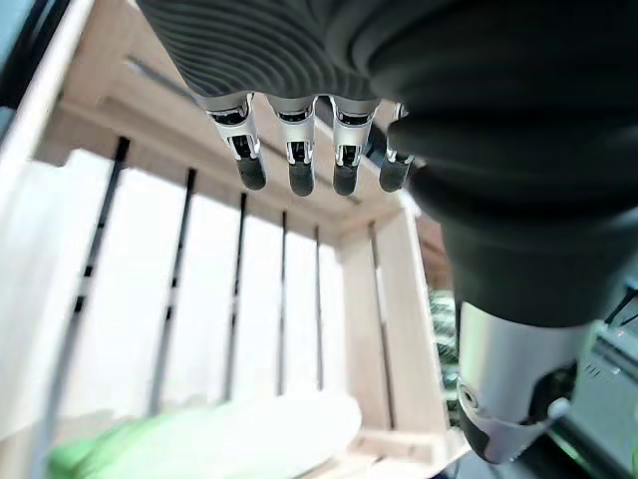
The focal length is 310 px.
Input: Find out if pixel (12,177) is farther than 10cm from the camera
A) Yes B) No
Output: A
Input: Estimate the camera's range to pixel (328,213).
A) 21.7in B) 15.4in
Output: A
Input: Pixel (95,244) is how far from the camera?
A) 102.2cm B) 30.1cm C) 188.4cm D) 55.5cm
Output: B
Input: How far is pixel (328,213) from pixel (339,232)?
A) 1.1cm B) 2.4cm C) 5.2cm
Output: C
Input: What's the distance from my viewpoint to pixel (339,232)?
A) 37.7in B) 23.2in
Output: B
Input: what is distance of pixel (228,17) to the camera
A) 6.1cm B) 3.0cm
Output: A
